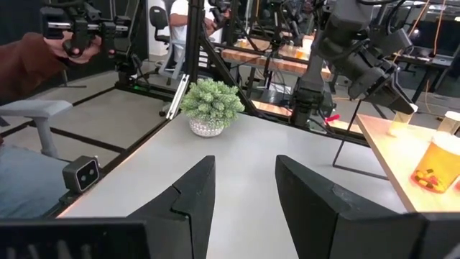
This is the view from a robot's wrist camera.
How far from the camera would you say the green spiky plant is, in cm? No need to be exact.
56 centimeters
Planning a pinch grasp: is the green spiky plant narrower than the 30 centimeters finger gap?
yes
